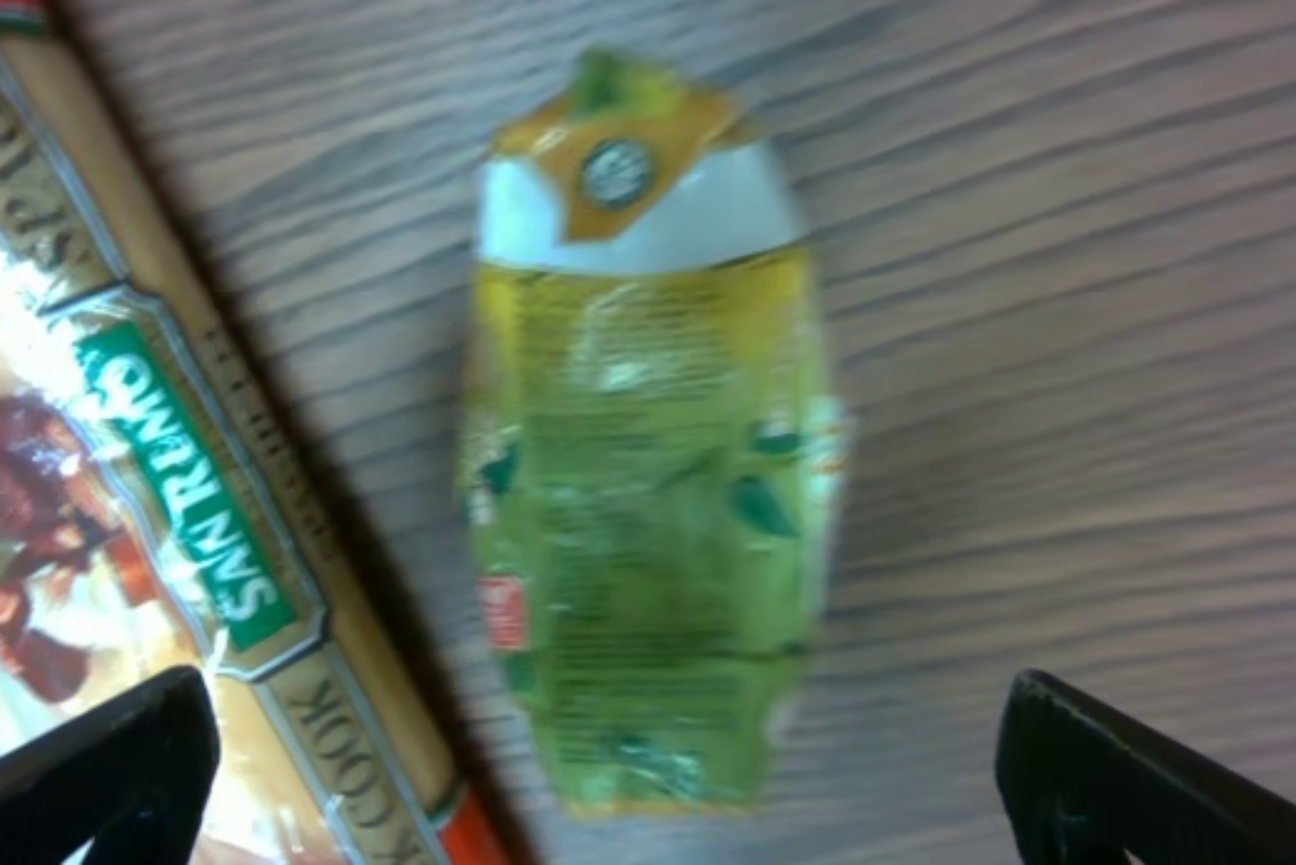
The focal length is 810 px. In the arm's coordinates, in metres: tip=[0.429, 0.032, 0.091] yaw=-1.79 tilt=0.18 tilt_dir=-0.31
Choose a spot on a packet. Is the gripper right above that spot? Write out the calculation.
Packet: pixel (651, 430)
Where the gripper would land: (599, 542)
Gap right in the picture ≈ 0.009 m
Gap up in the picture ≈ 0.021 m
Picture right, in the arm's axes = (cos(yaw), sin(yaw)) = (cos(-1.79), sin(-1.79)) = (-0.217, -0.976)
Picture up, in the arm's axes = (-sin(yaw), cos(yaw)) = (0.976, -0.217)
Move = gap right × picture right + gap up × picture up = 0.009 × (-0.217, -0.976) + 0.021 × (0.976, -0.217) = (0.019, -0.013) m
Target = tip + move = (0.429, 0.032) + (0.019, -0.013) = (0.448, 0.019) m
Distance to move = √(0.019² + (-0.013)²) = 0.023 m
Lined up (within 0.02 m)? 0.023 ≥ 0.02, so no
